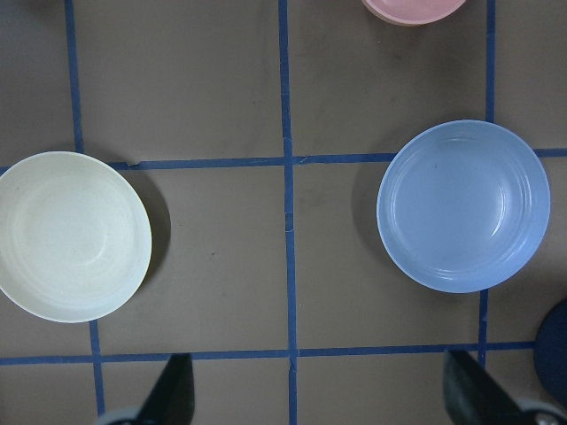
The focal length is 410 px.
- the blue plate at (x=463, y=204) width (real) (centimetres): 20
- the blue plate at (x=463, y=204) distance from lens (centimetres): 49
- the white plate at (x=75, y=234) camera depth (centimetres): 50
